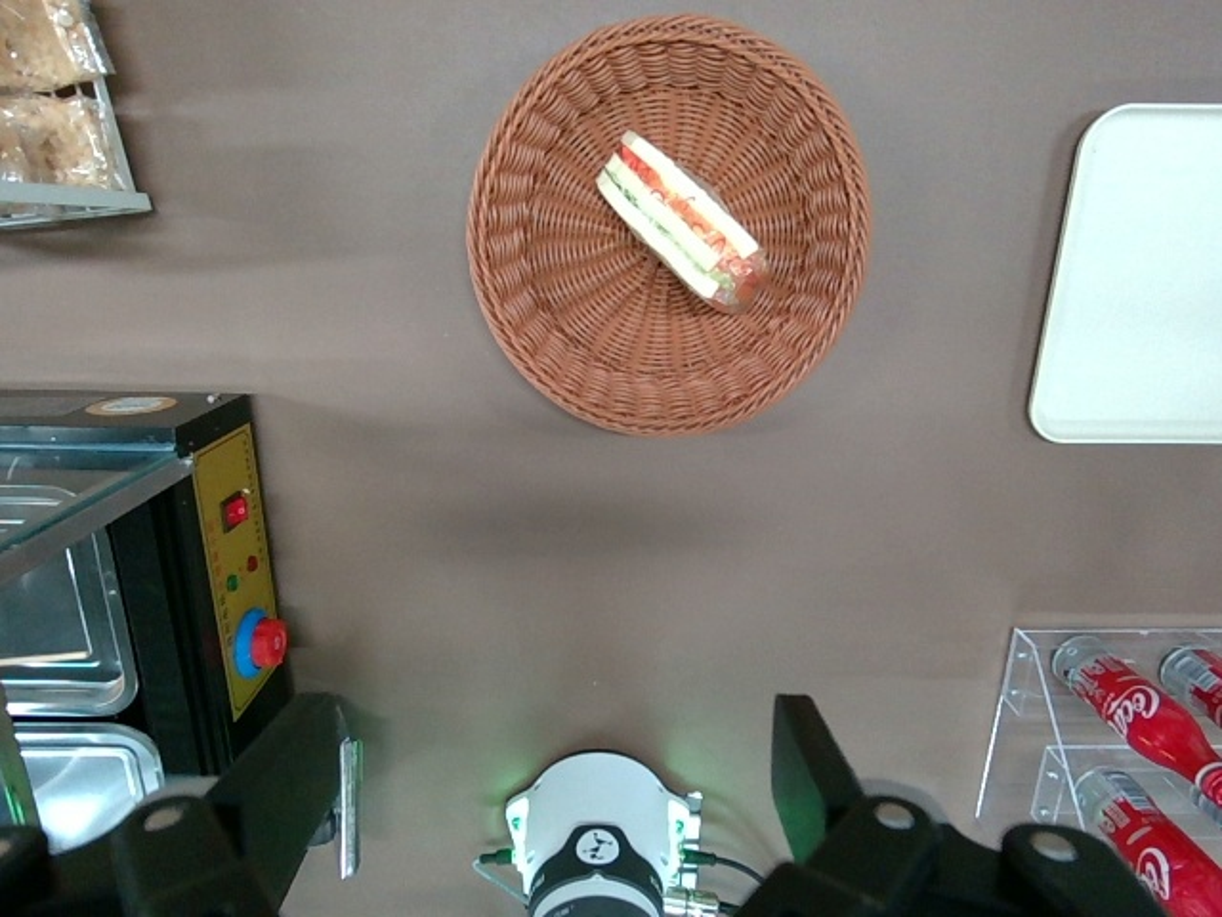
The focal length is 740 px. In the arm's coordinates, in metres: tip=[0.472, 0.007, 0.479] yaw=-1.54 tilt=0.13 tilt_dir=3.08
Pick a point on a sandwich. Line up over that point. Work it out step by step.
Sandwich: pixel (682, 218)
Spot straight below the gripper: (603, 370)
Error right in the image ~ 0.056 m
Error up in the image ~ 0.113 m
Image right, in the arm's axes = (cos(yaw), sin(yaw)) = (cos(-1.54), sin(-1.54)) = (0.031, -1.000)
Image up, in the arm's axes = (-sin(yaw), cos(yaw)) = (1.000, 0.031)
Move = error right * image right + error up * image up = 0.056 * (0.031, -1.000) + 0.113 * (1.000, 0.031) = (0.115, -0.052) m
Goal = tip + move = (0.472, 0.007) + (0.115, -0.052) = (0.587, -0.045) m
Length of the move = sqrt(0.115**2 + (-0.052)**2) = 0.126 m
Lined up before moving (within 0.02 m)? 0.126 >= 0.02, so no
